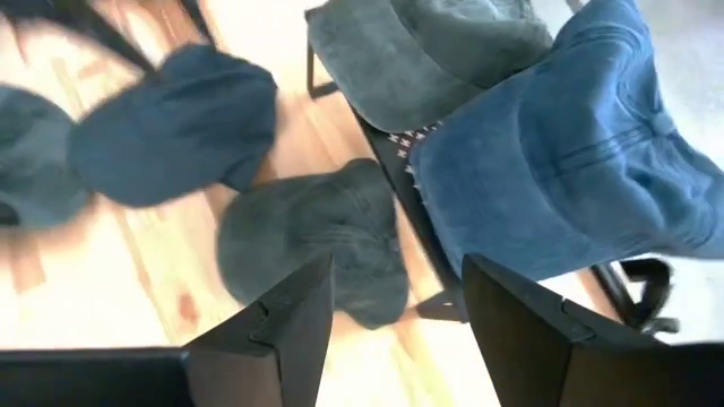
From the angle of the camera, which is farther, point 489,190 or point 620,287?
point 620,287

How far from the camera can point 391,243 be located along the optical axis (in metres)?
0.450

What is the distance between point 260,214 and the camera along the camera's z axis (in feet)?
1.358

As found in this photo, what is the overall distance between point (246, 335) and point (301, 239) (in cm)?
34.0

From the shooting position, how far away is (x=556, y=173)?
0.816ft

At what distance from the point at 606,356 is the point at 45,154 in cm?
53.0

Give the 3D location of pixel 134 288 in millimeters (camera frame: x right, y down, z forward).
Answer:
(-262, 94, 405)

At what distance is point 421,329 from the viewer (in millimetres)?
440

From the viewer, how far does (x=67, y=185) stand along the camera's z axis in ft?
1.327

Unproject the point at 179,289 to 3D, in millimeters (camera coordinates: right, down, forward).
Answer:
(-214, 96, 412)

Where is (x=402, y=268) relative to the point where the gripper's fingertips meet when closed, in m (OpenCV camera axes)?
(0.029, 0.057, 0.327)

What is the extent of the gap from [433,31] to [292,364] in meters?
0.296

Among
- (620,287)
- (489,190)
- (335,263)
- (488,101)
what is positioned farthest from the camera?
(620,287)

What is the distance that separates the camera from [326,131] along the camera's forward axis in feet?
1.598

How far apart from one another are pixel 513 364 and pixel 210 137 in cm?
41.6

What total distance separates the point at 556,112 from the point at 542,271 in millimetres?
120

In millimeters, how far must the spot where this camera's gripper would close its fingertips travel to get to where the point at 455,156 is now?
189

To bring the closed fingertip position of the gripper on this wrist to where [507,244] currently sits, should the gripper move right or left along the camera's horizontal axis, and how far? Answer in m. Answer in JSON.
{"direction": "right", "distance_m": 0.092}

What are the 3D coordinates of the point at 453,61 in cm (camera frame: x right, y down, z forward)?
(7.1, -12.1, 31.0)

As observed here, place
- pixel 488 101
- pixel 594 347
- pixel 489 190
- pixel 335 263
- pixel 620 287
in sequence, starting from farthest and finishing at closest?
pixel 620 287, pixel 335 263, pixel 488 101, pixel 489 190, pixel 594 347

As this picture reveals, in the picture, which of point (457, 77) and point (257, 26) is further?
point (257, 26)

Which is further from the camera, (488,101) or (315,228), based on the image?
(315,228)

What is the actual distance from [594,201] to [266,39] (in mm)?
458

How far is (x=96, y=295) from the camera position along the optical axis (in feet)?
1.306

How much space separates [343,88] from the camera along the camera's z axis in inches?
11.91

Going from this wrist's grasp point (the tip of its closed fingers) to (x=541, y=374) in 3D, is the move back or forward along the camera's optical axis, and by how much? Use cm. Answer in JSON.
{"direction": "back", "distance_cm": 4.2}

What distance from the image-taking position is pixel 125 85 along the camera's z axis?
462 mm
